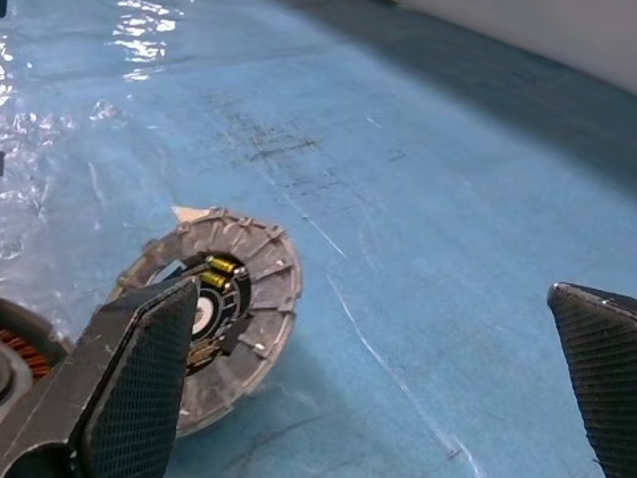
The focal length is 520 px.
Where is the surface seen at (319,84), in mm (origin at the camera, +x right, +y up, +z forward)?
(1, 146, 497)

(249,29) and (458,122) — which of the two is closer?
(458,122)

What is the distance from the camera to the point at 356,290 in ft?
0.921

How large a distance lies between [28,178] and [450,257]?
270 millimetres

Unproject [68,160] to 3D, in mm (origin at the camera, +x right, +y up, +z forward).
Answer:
(-170, 53, 355)

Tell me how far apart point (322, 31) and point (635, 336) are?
1.972ft

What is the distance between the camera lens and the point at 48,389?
0.209 feet

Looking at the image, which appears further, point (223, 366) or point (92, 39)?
point (92, 39)

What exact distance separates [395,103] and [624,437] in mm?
423

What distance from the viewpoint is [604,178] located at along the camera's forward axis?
0.397 metres

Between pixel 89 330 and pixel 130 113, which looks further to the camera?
pixel 130 113

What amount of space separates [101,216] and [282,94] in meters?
0.221

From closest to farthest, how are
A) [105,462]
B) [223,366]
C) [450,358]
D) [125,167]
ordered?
1. [105,462]
2. [223,366]
3. [450,358]
4. [125,167]

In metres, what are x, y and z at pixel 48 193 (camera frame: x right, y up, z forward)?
(-0.167, 0.028, 0.322)

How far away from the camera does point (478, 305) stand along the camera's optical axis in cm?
27.9

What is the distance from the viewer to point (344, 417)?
0.718ft

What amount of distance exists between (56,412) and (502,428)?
20.2 cm

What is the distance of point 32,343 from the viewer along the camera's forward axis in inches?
7.32

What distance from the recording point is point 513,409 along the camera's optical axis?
22.8 cm

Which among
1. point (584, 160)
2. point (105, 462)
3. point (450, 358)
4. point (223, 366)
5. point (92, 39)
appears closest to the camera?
point (105, 462)

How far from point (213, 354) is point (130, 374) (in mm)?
118

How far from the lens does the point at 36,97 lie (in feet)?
1.389

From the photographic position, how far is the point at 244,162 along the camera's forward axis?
37.5cm
